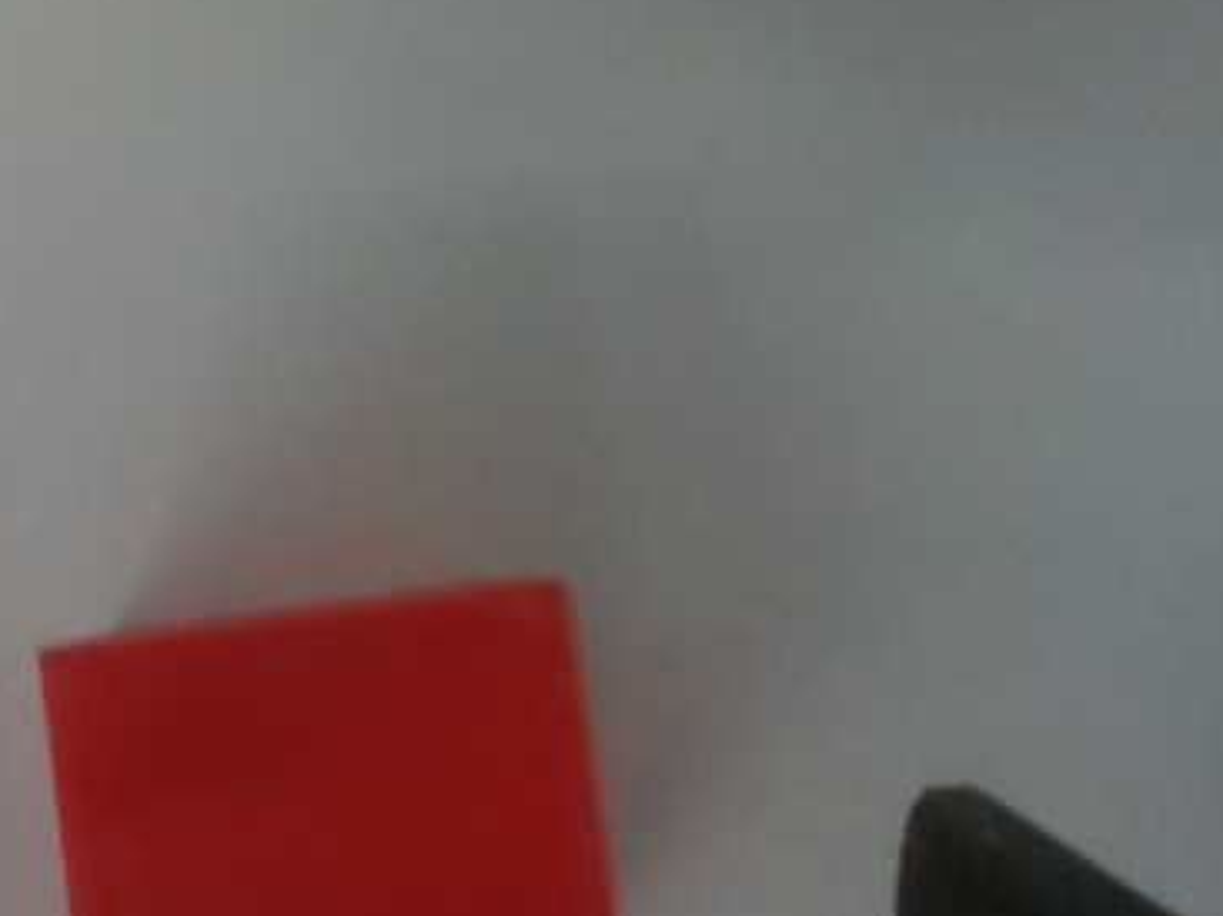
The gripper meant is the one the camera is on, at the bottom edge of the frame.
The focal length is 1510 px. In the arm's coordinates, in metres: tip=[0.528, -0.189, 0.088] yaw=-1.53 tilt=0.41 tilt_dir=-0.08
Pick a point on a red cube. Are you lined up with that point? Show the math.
Red cube: pixel (332, 844)
Going straight down, the gripper lands at: (430, 830)
Offset right in the image ≈ -0.010 m
Offset up in the image ≈ -0.001 m
Image right, in the arm's axes = (cos(yaw), sin(yaw)) = (cos(-1.53), sin(-1.53)) = (0.041, -0.999)
Image up, in the arm's axes = (-sin(yaw), cos(yaw)) = (0.999, 0.041)
Move = offset right × image right + offset up × image up = -0.010 × (0.041, -0.999) + (-0.001) × (0.999, 0.041) = (-0.001, 0.010) m
New position = tip + move = (0.528, -0.189) + (-0.001, 0.010) = (0.527, -0.179) m
Length of the move = √((-0.001)² + 0.010²) = 0.010 m
Lined up (within 0.02 m)? 0.010 < 0.02, so yes
